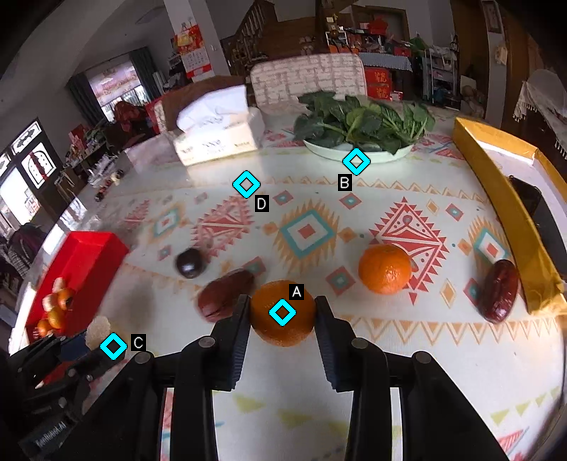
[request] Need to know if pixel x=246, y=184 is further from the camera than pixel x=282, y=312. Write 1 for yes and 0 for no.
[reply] 1
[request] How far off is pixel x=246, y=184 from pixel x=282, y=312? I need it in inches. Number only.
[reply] 7.7
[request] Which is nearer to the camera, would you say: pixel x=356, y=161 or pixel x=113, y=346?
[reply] pixel x=113, y=346
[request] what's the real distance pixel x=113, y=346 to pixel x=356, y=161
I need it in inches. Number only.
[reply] 11.6
